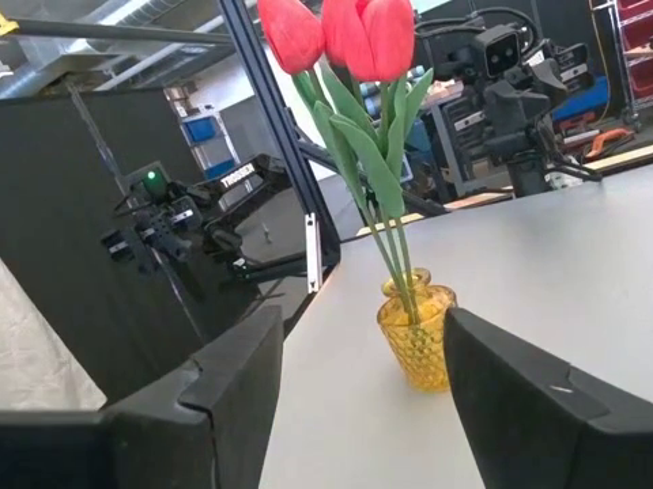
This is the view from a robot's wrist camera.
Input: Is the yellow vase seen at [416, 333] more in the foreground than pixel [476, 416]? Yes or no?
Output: No
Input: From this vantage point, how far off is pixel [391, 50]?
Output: 23.4 centimeters.
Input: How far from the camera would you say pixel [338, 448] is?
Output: 36.9 centimeters from the camera.
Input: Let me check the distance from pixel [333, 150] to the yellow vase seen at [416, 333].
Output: Estimated: 17.1 centimeters.
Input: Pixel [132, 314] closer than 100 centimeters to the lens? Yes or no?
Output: No
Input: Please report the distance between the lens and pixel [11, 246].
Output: Somewhere near 181.4 centimeters.
